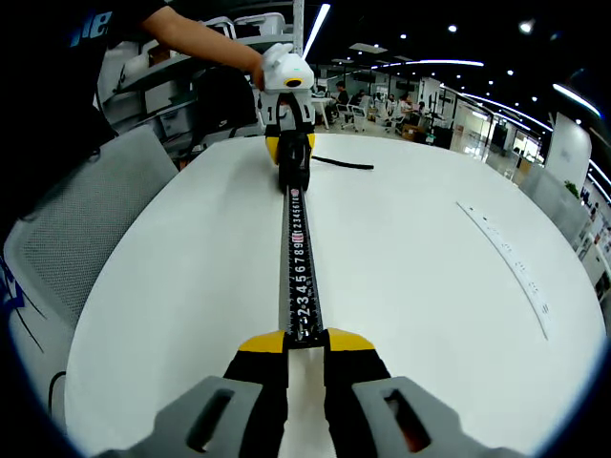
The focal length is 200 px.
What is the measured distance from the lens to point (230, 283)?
0.17m

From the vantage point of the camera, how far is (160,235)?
0.733 ft

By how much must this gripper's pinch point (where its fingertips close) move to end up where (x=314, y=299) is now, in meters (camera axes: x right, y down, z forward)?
(0.000, -0.015, 0.019)

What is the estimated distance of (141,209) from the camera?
12.03 inches

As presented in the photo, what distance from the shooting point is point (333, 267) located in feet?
0.63

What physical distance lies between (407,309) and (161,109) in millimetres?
1776

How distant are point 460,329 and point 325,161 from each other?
365mm

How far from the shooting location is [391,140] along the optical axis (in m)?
0.61

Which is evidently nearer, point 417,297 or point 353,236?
point 417,297

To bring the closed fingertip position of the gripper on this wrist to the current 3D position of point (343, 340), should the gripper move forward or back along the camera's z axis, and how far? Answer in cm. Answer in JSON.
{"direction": "back", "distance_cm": 3.3}

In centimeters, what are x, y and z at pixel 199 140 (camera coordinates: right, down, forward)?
(-64.7, -56.0, 96.8)

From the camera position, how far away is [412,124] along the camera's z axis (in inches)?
152.16

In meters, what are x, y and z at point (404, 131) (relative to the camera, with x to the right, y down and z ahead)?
(2.207, -2.425, 3.860)

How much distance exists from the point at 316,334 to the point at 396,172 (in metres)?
0.38

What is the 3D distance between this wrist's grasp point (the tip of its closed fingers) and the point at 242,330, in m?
0.06

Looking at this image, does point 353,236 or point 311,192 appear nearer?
point 353,236

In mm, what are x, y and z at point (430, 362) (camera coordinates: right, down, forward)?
(96, 100, 116)

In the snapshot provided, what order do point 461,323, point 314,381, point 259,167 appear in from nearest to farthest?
point 314,381 < point 461,323 < point 259,167

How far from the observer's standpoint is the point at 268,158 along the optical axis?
41.8 centimetres

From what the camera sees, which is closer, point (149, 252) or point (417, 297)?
point (417, 297)

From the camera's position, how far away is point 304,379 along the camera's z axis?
0.11 metres

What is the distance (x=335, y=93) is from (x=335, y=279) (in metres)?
5.44

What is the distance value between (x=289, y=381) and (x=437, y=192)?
386 millimetres

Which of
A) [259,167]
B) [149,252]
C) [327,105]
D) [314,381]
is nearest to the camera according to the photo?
[314,381]

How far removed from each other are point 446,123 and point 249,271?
589.8cm

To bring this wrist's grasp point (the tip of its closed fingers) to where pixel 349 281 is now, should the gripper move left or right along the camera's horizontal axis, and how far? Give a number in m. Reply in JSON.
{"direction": "right", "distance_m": 0.033}

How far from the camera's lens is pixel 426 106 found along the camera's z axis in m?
3.92
